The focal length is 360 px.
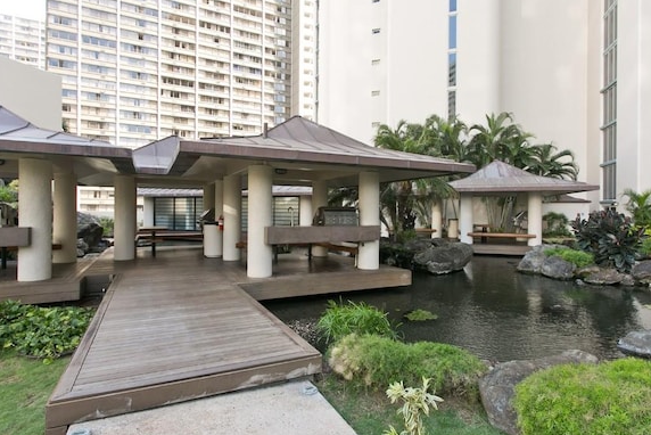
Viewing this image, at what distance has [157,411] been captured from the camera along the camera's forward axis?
3.07 meters

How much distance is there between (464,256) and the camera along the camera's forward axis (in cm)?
1177

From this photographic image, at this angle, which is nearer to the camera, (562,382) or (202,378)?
(562,382)

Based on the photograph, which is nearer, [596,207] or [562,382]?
[562,382]

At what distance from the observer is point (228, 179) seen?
1058cm

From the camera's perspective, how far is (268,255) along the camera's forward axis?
7929 mm

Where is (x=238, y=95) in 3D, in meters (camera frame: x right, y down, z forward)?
(-13.46, -18.88, 55.94)

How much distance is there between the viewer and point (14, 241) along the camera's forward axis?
659 cm

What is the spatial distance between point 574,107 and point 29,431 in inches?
1151

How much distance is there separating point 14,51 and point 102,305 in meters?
92.4

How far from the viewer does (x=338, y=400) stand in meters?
3.53

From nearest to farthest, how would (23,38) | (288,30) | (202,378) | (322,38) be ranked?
(202,378)
(322,38)
(288,30)
(23,38)

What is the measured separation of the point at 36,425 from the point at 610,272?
1246 cm

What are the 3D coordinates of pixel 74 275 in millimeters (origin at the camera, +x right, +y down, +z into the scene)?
(-5302, 1215, 7668)

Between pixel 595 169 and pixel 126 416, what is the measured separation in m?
26.8

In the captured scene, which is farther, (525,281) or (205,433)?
(525,281)

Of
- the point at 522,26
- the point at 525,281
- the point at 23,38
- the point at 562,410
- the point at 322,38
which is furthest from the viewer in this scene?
the point at 23,38

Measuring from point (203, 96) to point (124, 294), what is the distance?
5240cm

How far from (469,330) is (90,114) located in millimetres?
52139

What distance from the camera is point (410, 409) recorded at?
2.69 metres

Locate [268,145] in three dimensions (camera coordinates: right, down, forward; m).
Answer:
(-1.14, -1.44, 7.20)

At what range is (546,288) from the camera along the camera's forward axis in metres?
9.50

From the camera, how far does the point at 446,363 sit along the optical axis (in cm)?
363
